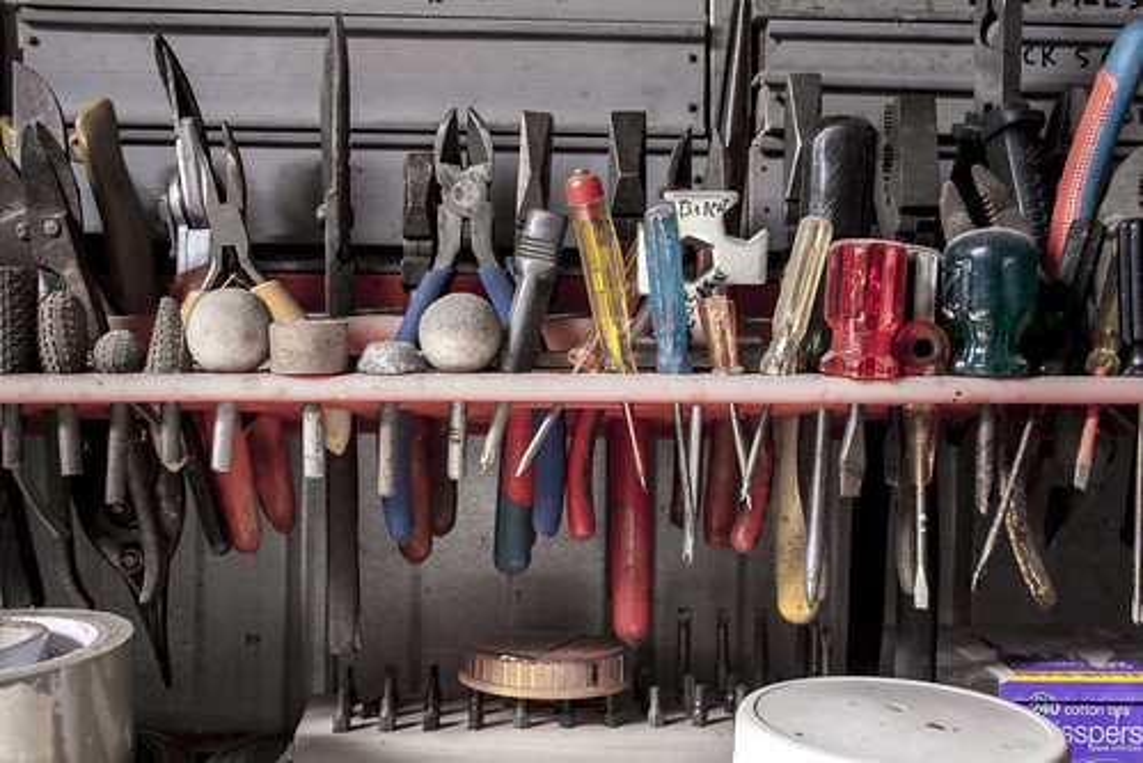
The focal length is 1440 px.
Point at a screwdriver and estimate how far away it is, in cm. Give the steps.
Location: (921, 415)
Opposite edges: (917, 608), (921, 246)
Size in the image = √((921 - 917)² + (608 - 246)²) = 362 px
Real size ≈ 13.4 cm
Depth = focal length · real size / size in the image = 1440 · 13.4 / 362 = 53.3 cm
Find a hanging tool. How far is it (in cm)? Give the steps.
Location: (340, 308)
Opposite edges: (335, 14), (344, 651)
Size in the image = √((344 - 335)² + (651 - 14)²) = 637 px
Real size ≈ 25.8 cm
Depth = focal length · real size / size in the image = 1440 · 25.8 / 637 = 58.3 cm
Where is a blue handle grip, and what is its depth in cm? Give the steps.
Location: (406, 418)
Opposite edges: (395, 539), (429, 271)
Size in the image = √((429 - 395)² + (539 - 271)²) = 270 px
Real size ≈ 10.6 cm
Depth = focal length · real size / size in the image = 1440 · 10.6 / 270 = 56.5 cm
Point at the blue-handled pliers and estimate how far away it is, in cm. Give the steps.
Location: (443, 273)
Opposite edges: (397, 539), (479, 118)
Size in the image = √((479 - 397)² + (539 - 118)²) = 429 px
Real size ≈ 17.4 cm
Depth = focal length · real size / size in the image = 1440 · 17.4 / 429 = 58.4 cm
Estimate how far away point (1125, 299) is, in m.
0.525
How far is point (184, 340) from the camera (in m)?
0.534
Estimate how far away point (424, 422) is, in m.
0.595
